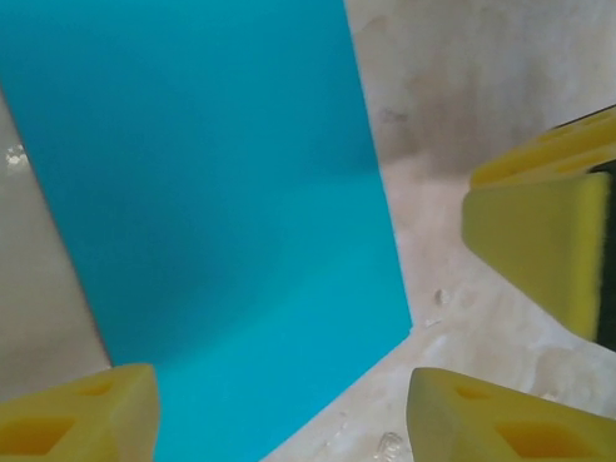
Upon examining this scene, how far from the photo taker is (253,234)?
13.2cm

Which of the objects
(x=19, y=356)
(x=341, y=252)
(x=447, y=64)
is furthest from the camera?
(x=447, y=64)

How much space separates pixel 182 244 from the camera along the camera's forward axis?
0.390 ft

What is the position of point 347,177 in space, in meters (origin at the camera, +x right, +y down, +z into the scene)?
(0.012, -0.016, 0.151)

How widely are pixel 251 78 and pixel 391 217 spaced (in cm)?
6.7

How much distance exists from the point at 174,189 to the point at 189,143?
0.039 ft

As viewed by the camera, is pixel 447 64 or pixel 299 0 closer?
pixel 299 0

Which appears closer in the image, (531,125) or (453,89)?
(453,89)

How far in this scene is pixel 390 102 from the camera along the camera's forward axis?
0.159 m

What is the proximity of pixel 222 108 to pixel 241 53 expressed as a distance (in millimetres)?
15

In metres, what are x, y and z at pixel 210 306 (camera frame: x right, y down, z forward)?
(-0.025, 0.019, 0.126)

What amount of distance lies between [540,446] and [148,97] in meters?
0.100

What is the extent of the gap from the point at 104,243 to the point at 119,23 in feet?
0.159

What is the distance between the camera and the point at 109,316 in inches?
4.33

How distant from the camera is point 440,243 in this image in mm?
183

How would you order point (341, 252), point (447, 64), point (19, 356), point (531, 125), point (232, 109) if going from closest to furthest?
point (19, 356) < point (232, 109) < point (341, 252) < point (447, 64) < point (531, 125)

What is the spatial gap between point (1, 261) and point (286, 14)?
3.62 inches

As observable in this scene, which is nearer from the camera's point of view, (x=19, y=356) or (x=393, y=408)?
(x=19, y=356)

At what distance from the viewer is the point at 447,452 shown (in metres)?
0.076

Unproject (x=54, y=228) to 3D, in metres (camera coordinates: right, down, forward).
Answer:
(-0.053, 0.000, 0.100)

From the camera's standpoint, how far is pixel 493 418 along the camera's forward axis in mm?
72

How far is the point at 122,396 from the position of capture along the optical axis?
0.076 metres

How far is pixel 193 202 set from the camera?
0.392 feet
